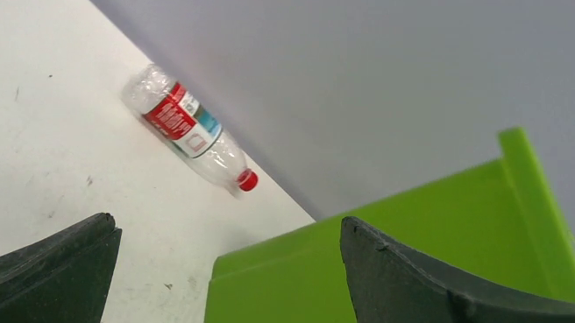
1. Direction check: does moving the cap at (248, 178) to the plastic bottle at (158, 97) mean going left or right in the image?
Left.
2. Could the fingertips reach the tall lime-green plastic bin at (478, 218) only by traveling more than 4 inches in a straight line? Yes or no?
Yes.
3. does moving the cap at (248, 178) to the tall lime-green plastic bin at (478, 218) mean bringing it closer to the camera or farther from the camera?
Closer.
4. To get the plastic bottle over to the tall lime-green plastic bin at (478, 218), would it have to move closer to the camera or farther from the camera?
Closer.
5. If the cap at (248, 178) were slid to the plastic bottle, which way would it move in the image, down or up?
Up.
